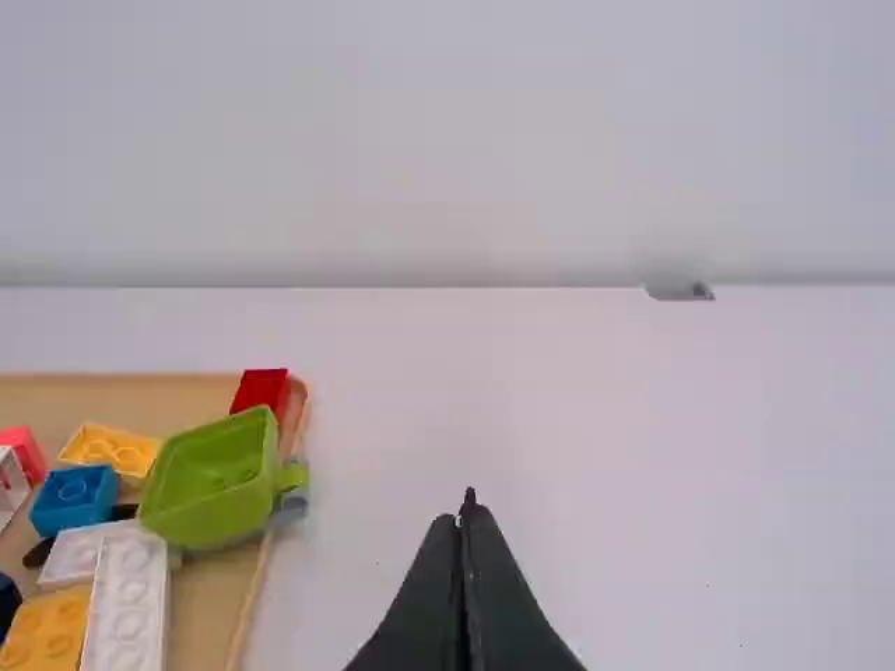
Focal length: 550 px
Prompt: If the camera were focused on the smaller yellow block @ (45, 639), would switching to the red block @ (262, 387) mean focusing nearer?
Response: no

Prompt: After rotating the frame by 180°, which direction from the smaller yellow block @ (45, 639), left or right, would you look to find the red block @ (262, 387)?
Response: left

Prompt: If the red block @ (262, 387) started tipping sideways toward the smaller yellow block @ (45, 639), which side of the red block @ (262, 387), right or left as the camera sees it, would need a brace?
Response: left

Prompt: Cropping away the upper part of the picture bit by bit, which of the red block @ (262, 387) or the smaller yellow block @ (45, 639) is the last to remain?
Response: the smaller yellow block

Prompt: Sorting items by how far they are from the camera, farthest first, does the smaller yellow block @ (45, 639) come after the red block @ (262, 387)?
Response: yes

